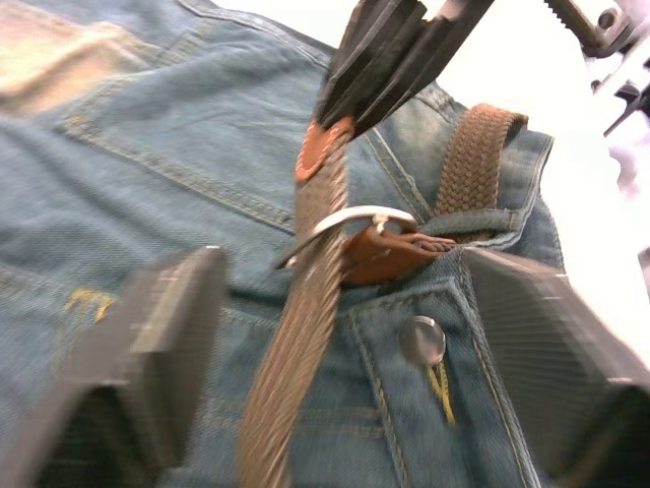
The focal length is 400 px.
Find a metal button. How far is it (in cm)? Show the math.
Pixel: (420, 336)
Endpoints: (399, 341), (445, 341)
Size in the image = 445 - 399 = 46 px
Actual size: about 1.7 cm
Depth = focal length * actual size / size in the image = 400 * 1.7 / 46 = 14.8 cm
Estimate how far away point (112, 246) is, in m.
0.183
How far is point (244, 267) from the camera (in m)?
0.188
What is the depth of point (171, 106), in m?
0.246
